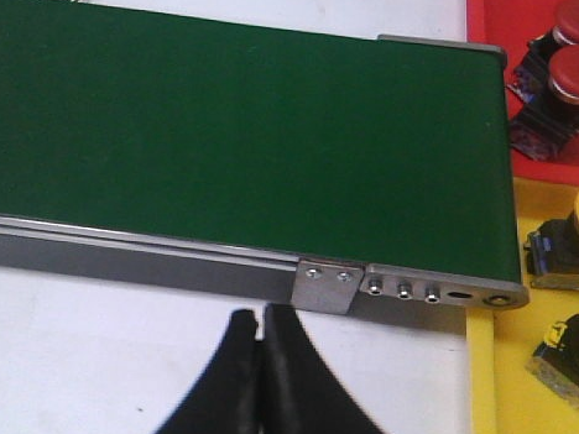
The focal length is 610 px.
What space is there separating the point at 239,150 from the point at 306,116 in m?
0.044

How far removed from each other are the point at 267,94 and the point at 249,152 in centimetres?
4.1

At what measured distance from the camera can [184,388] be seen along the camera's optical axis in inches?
13.37

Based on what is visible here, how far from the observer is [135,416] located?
331 mm

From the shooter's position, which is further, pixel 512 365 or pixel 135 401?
pixel 512 365

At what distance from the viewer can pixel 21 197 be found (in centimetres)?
30.6

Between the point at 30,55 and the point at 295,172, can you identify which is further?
the point at 30,55

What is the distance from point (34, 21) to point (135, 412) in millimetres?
236

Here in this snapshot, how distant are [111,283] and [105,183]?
77 millimetres

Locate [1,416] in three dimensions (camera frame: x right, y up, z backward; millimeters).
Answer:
(-153, -106, -326)

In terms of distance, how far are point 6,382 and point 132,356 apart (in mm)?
68

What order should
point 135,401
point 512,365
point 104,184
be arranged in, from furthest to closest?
point 512,365, point 135,401, point 104,184

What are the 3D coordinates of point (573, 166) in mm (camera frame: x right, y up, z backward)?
(192, 35, -425)

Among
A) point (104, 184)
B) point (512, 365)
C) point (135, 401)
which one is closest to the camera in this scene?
point (104, 184)

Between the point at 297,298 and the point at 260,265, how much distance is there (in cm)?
4.7

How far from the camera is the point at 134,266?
0.337m

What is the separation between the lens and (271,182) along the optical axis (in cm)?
32.2

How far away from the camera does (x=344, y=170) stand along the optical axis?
32.9 cm

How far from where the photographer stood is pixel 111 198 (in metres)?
0.310

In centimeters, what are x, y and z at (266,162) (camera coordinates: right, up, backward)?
(-1.2, 2.9, -32.7)

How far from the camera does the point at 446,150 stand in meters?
0.340

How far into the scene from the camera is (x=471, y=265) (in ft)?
1.012

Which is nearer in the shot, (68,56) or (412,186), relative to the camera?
(412,186)
